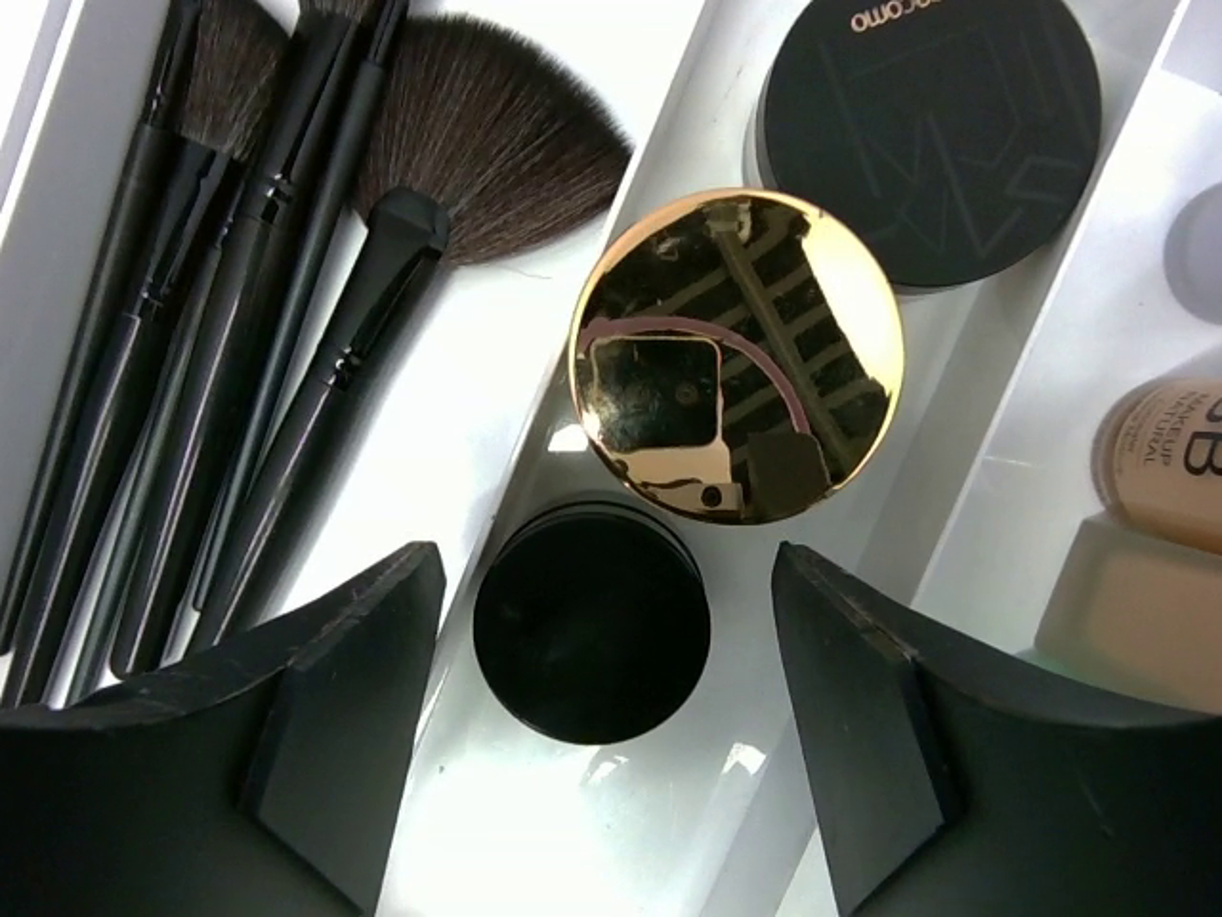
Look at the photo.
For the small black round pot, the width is 0.044 metres.
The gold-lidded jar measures 0.054 metres across.
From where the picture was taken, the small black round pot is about 0.140 metres away.
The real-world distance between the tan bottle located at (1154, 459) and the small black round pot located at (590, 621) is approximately 0.117 metres.
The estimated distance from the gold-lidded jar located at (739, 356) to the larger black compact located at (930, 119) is 0.061 metres.
